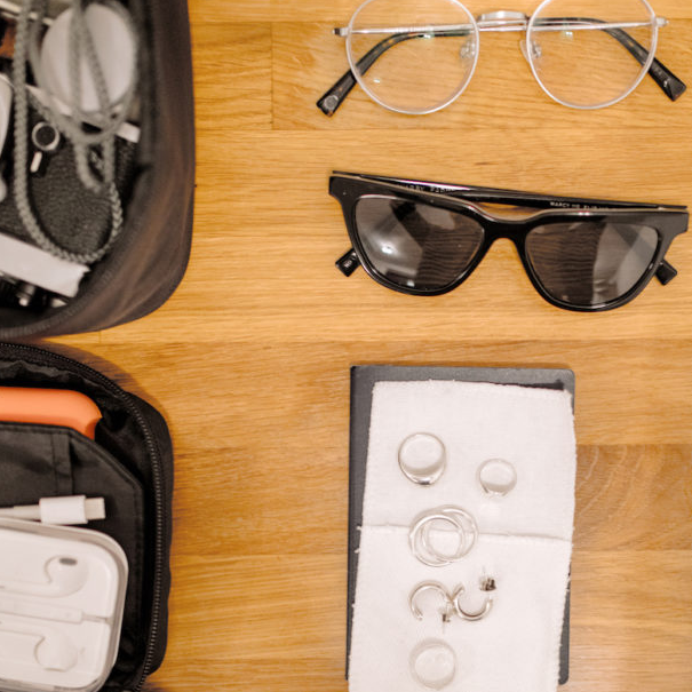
the sunglasses dark lens at (415, 241), width
Options: 0.6 inches | 1.9 inches | 1.1 inches | 3.5 inches
1.9 inches
Work out how far the black sunglasses is from the camera's viewpoint.
Options: 9.2 inches | 17.5 inches | 33.0 inches | 4.9 inches
17.5 inches
Depth of the sunglasses dark lens at (415, 241) from the viewer?
Options: 68.4 inches | 17.5 inches | 34.6 inches
17.5 inches
